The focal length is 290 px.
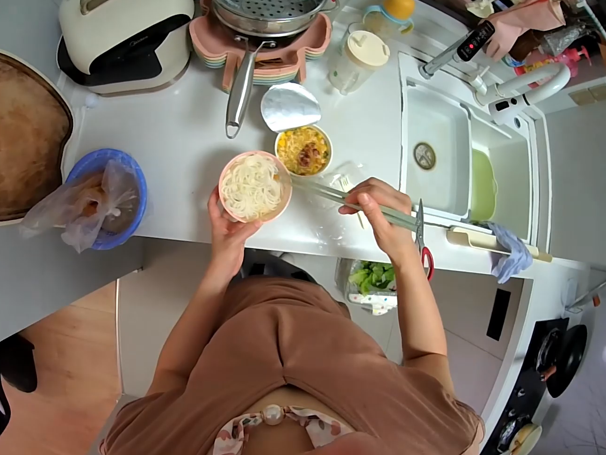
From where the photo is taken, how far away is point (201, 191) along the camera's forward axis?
52.1cm

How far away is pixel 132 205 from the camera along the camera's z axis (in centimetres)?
45.9

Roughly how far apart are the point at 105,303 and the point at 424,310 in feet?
4.55

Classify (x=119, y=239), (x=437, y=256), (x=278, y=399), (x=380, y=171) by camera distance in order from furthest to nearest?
(x=380, y=171) > (x=437, y=256) > (x=119, y=239) > (x=278, y=399)

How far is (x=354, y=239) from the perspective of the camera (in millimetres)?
606

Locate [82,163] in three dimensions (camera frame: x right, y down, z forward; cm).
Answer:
(-40.0, -12.9, 40.8)

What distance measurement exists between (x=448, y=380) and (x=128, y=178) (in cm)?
62.7

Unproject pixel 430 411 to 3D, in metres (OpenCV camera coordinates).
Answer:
(0.138, 0.182, 0.231)

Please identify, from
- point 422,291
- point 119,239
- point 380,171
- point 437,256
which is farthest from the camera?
point 380,171

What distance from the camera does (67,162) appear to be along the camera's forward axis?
439 millimetres

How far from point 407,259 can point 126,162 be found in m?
0.48

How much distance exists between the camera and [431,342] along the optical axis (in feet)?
1.28

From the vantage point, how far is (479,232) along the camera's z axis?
67.4 centimetres

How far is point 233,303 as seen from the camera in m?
0.45

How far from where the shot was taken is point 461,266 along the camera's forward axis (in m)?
0.67

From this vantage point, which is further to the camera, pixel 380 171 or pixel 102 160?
pixel 380 171

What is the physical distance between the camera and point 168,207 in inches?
19.75

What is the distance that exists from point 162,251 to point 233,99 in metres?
1.09

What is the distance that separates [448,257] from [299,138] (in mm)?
454

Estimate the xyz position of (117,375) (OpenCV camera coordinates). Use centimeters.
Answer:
(-94.2, 76.4, 111.2)

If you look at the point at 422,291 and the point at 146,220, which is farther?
the point at 146,220

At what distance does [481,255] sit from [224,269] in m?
0.66

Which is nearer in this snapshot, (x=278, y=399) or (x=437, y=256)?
(x=278, y=399)
